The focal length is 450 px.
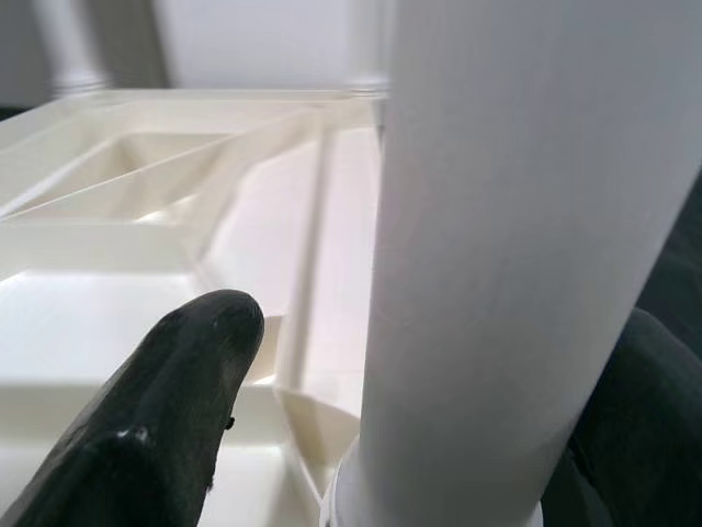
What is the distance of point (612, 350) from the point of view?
6.8 cm

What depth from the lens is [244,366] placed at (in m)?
0.086

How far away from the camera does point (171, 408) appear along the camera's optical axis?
62 mm

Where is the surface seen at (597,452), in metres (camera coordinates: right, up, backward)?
(0.037, -0.029, -0.067)

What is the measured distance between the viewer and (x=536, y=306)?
0.175 ft

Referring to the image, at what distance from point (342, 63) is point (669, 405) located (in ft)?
1.531

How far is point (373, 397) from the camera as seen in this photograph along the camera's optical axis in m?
0.071

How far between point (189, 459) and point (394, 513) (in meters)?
0.035

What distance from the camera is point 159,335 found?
2.79 inches

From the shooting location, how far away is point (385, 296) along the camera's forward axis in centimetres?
6.1

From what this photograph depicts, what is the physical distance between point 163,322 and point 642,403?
0.248 ft

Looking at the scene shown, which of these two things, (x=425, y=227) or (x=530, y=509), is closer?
(x=425, y=227)

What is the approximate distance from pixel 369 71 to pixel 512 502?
0.459m

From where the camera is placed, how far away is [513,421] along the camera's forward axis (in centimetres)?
6.1

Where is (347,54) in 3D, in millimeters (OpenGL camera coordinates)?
(-5, 213, -460)
